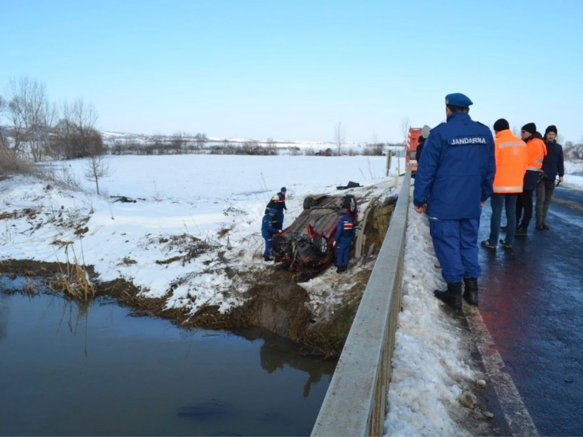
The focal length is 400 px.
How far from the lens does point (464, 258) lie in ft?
14.1

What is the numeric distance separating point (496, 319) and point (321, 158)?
54334 millimetres

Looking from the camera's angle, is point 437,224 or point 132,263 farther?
point 132,263

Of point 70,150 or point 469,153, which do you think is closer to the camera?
point 469,153

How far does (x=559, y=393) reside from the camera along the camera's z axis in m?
2.88

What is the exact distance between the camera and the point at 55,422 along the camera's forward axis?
19.5 feet

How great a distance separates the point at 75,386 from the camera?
677 cm

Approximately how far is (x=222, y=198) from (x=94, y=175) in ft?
27.4

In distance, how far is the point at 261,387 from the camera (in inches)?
263

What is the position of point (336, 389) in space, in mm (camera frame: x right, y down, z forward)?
(172, 660, 1549)

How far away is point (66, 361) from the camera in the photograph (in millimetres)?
7641

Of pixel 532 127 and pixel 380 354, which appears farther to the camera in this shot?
pixel 532 127

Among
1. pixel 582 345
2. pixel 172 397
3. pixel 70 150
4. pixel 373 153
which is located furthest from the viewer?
pixel 373 153

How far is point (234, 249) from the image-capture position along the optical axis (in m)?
11.9

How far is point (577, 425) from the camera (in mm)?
2561

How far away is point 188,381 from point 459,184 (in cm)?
544

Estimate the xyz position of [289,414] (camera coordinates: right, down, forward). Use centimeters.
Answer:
(-2, 291, 598)

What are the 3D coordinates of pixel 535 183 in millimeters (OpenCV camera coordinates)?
(4506, -651, 7482)

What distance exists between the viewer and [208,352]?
784 cm

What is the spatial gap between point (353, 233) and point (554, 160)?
170 inches

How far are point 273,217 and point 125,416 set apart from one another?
5.77m

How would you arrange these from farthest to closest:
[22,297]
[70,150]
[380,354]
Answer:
[70,150]
[22,297]
[380,354]

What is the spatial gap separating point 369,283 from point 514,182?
15.6 feet
